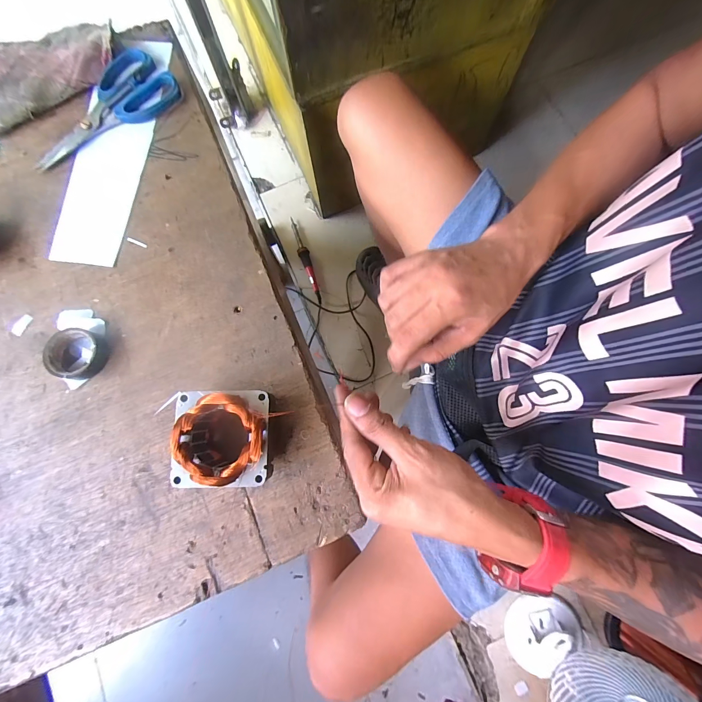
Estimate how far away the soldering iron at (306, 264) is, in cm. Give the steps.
Edge pixels: (291, 218), (321, 305)
Physical size parallel to the image plane ≈ 23.9 cm
Size in pixels = √((321 − 291)² + (305 − 218)²) = 92 px
Focal length ≈ 320 px
Depth = focal length × physical size / size in pixels = 320 × 23.9 / 92 = 83.1 cm
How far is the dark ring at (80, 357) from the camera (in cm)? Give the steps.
Edge pixels: (42, 354), (109, 354)
Physical size parallel to the image plane ≈ 6.2 cm
Size in pixels = 109 − 42 = 67 px
Depth = focal length × physical size / size in pixels = 320 × 6.2 / 67 = 29.6 cm
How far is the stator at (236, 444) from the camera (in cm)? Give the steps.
Edge pixels: (176, 412), (289, 412)
Physical size parallel to the image plane ≈ 9.4 cm
Size in pixels = 289 − 176 = 113 px
Depth = focal length × physical size / size in pixels = 320 × 9.4 / 113 = 26.6 cm
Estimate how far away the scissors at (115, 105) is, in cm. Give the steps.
Edge pixels: (38, 169), (167, 70)
Physical size parallel to the image plane ≈ 18.2 cm
Size in pixels = √((167 − 38)² + (169 − 70)²) = 163 px
Depth = focal length × physical size / size in pixels = 320 × 18.2 / 163 = 35.7 cm
